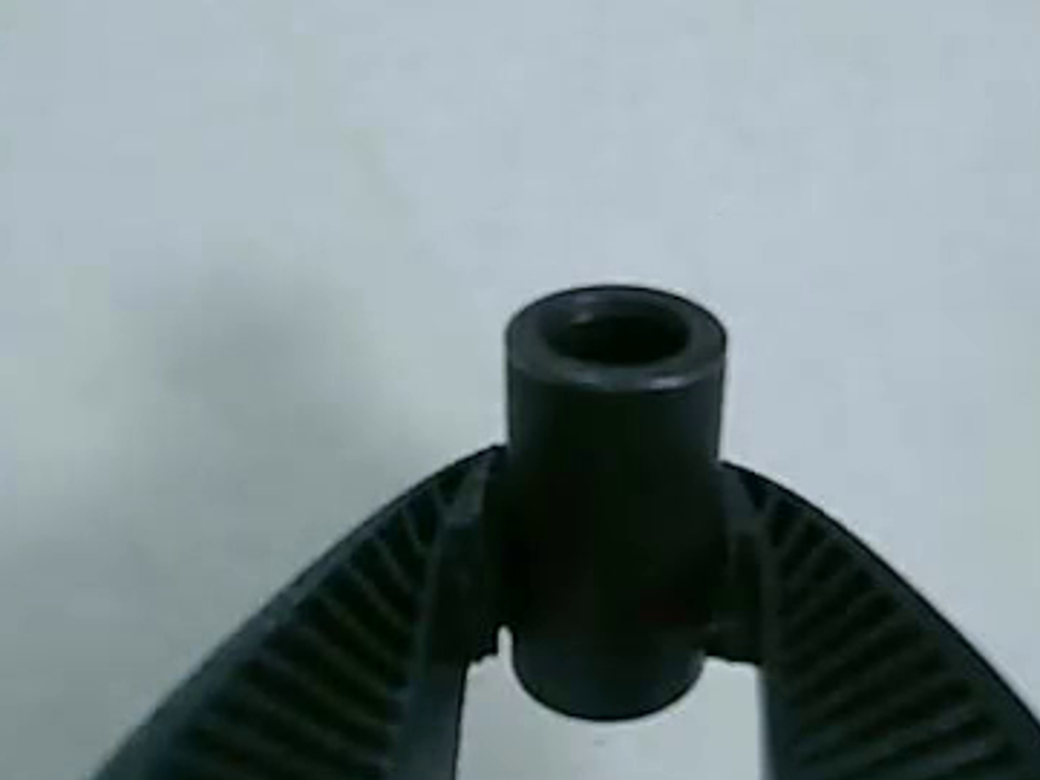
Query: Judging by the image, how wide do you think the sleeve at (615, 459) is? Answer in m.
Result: 0.022 m or so.
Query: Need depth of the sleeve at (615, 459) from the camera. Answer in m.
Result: Depth: 0.111 m.
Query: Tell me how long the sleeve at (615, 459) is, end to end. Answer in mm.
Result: I'd guess 41 mm.
